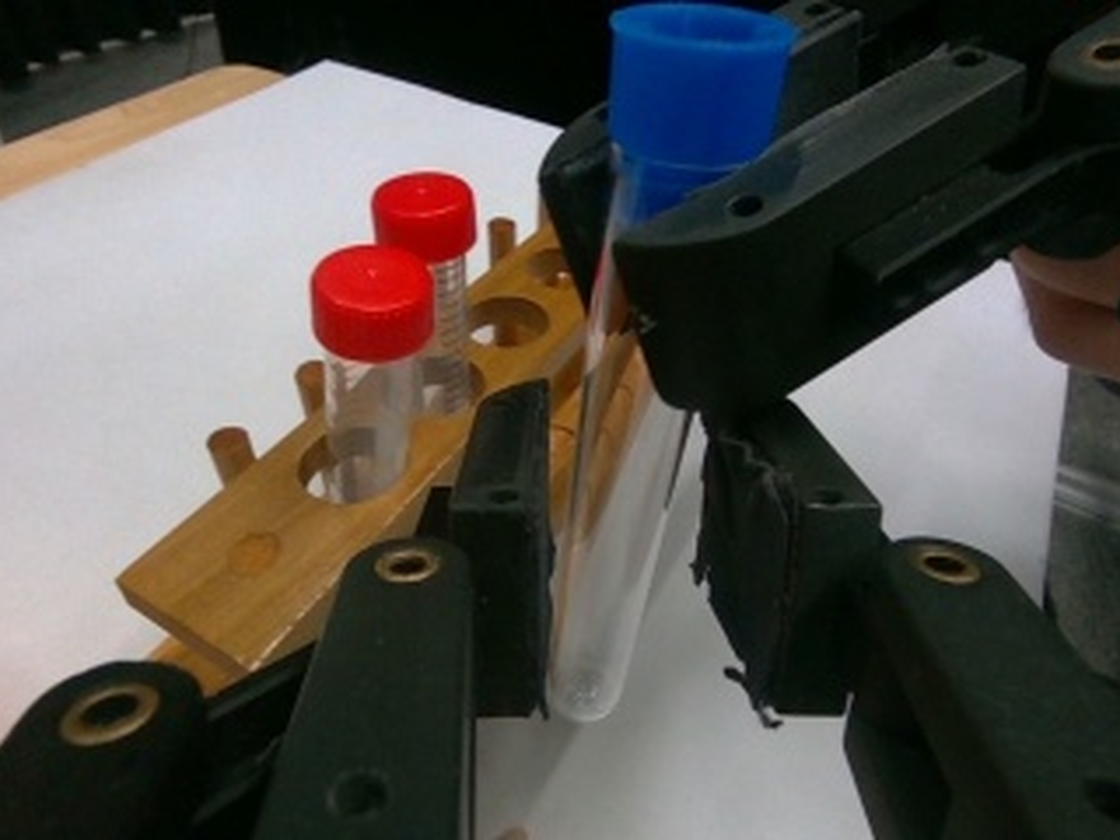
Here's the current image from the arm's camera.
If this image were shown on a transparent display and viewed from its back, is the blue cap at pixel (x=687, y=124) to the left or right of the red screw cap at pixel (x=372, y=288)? Left.
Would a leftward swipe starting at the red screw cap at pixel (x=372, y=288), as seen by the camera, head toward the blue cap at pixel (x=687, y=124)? No.
